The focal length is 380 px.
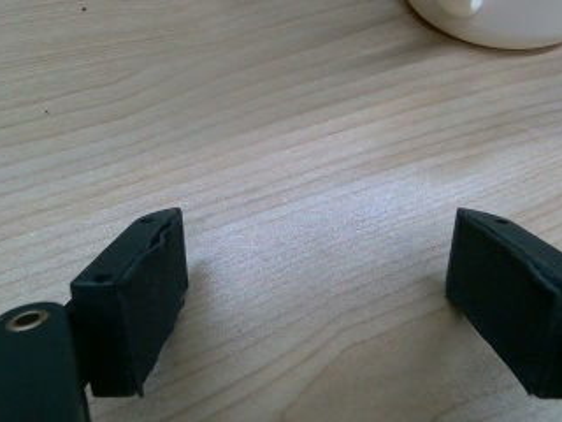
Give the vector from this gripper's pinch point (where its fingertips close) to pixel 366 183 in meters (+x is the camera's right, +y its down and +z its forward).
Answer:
(0.018, -0.016, 0.008)

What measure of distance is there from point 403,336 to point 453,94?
9.2 cm

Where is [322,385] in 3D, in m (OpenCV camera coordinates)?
(0.010, 0.043, 0.093)

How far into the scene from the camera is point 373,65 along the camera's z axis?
14.7 centimetres

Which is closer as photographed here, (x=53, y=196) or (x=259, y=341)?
(x=259, y=341)

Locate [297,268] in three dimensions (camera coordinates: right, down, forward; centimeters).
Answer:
(0.5, 1.6, 10.8)

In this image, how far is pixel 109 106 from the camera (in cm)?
13.7

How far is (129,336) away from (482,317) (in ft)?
0.228

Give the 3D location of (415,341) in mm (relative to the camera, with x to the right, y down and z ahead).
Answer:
(35, 34, 98)

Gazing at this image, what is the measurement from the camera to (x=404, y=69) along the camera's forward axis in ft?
0.480

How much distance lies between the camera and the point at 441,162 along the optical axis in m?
0.125

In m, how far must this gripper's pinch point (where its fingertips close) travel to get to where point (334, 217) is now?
0.009

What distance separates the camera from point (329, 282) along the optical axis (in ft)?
0.346

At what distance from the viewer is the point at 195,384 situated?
0.093m

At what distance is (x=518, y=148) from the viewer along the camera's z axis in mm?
128

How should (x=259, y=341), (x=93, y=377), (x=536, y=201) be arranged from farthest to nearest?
(x=536, y=201) > (x=259, y=341) > (x=93, y=377)

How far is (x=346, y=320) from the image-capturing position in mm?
100

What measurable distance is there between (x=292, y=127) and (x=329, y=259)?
0.163 feet

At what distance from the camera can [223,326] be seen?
10.0 centimetres

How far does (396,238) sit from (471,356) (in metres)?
0.036

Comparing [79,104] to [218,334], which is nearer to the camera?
[218,334]

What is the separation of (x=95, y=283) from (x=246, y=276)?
5.0cm

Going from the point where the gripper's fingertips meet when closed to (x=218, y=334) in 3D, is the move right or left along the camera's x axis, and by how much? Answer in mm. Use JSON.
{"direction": "left", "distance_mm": 25}

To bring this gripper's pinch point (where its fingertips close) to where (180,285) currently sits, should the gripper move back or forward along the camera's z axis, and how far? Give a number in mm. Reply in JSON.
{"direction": "back", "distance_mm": 23}

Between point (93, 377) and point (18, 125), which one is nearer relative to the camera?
point (93, 377)

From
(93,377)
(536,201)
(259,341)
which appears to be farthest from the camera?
(536,201)
